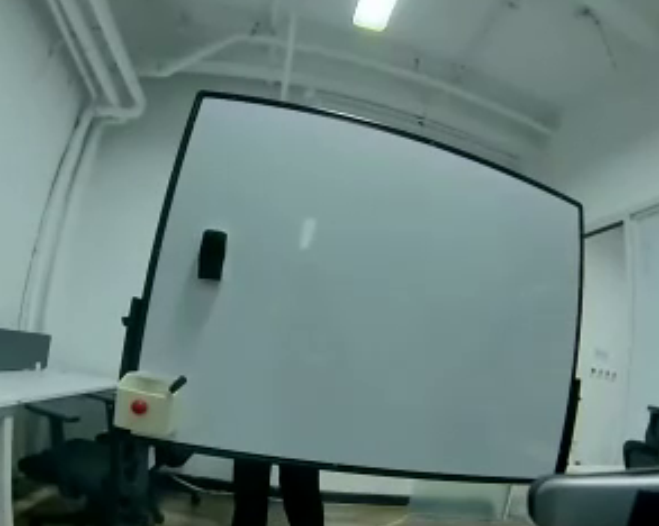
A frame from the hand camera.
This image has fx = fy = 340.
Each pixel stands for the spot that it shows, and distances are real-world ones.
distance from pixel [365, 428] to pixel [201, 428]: 381 mm
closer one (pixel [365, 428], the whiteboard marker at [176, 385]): the whiteboard marker at [176, 385]
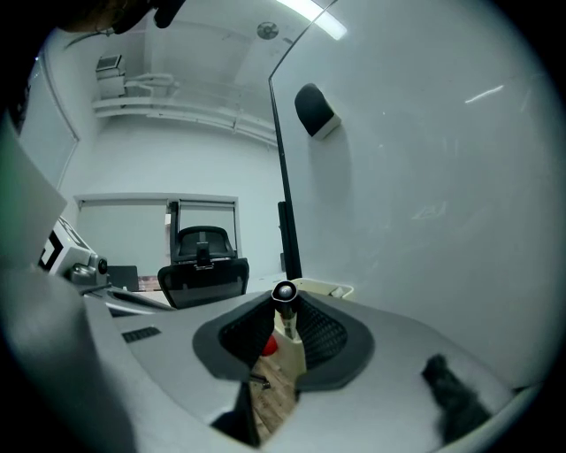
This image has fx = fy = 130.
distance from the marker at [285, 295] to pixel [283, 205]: 217 mm
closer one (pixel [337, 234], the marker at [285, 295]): the marker at [285, 295]
